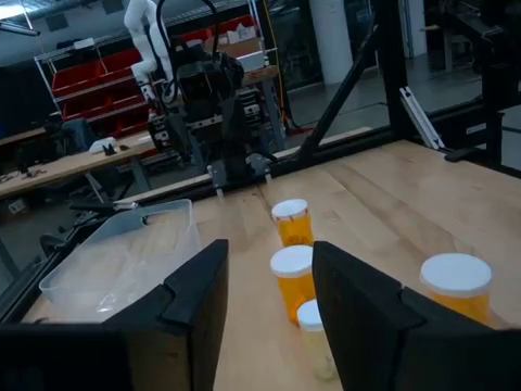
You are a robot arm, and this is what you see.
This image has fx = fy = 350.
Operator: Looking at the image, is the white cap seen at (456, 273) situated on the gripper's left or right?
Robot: Right
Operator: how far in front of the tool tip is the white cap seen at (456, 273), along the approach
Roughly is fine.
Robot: 12 cm
